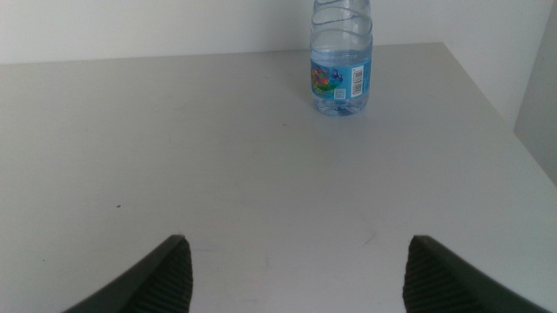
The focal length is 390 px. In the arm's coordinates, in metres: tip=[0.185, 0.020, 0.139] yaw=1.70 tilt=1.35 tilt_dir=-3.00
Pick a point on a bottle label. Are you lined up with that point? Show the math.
Bottle label: at (339, 82)
Spot straight below the gripper: below the image
Offset right in the image ≈ 0.055 m
Offset up in the image ≈ 0.321 m
Image right, in the arm's axes = (cos(yaw), sin(yaw)) = (cos(1.70), sin(1.70)) = (-0.129, 0.992)
Image up, in the arm's axes = (-sin(yaw), cos(yaw)) = (-0.992, -0.129)
Move = offset right × image right + offset up × image up = 0.055 × (-0.129, 0.992) + 0.321 × (-0.992, -0.129) = (-0.326, 0.013) m
Goal = tip + move = (0.185, 0.020) + (-0.326, 0.013) = (-0.141, 0.033) m
Distance to move = √((-0.326)² + 0.013²) = 0.326 m
Lined up (within 0.02 m)? 0.326 ≥ 0.02, so no
